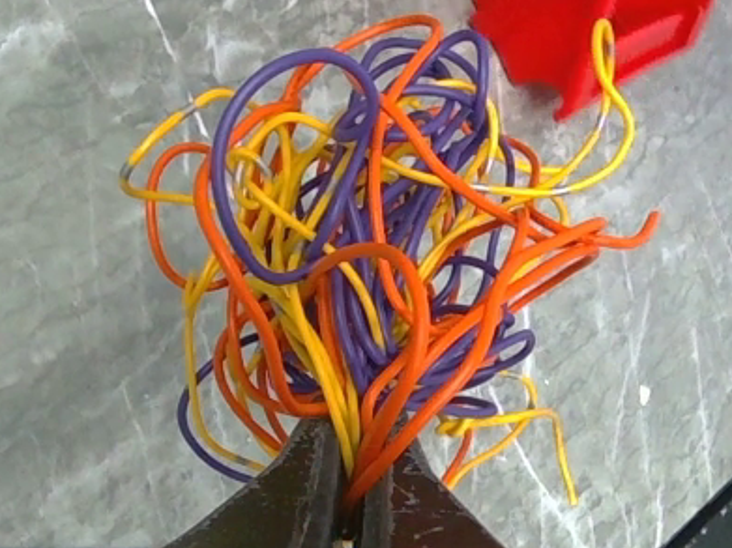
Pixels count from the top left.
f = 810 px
(1) Is the spot at (133, 423) nearer the camera than the spot at (450, 182), or is it the reverse?
Solution: The spot at (450, 182)
(2) How much further away from here is the spot at (727, 129) than the spot at (195, 98)? Round it.
Solution: 0.19 m
(3) Give me the range from the camera to the spot at (558, 453). Round it.
Solution: 0.37 m
(4) Based on this photo, what's the distance between the spot at (133, 423) and the spot at (379, 535)? Round it.
Solution: 0.21 m
(5) Tell me whether the spot at (191, 504) is closer to the camera than the spot at (379, 535). (Y/N)
Solution: N
(6) Quick check: how far is the spot at (558, 453) from the spot at (191, 504)? Round it.
Solution: 0.17 m
